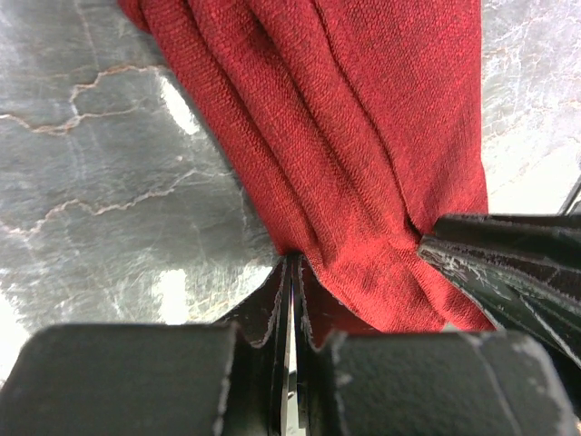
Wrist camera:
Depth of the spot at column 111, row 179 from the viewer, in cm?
9.8 centimetres.
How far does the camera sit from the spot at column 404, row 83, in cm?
11.2 centimetres.
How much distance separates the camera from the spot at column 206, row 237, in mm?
125 millimetres.
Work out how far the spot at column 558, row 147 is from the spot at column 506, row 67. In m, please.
0.119 metres.
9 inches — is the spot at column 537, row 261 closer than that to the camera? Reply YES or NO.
YES.
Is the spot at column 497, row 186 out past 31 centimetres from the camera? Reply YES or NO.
NO.
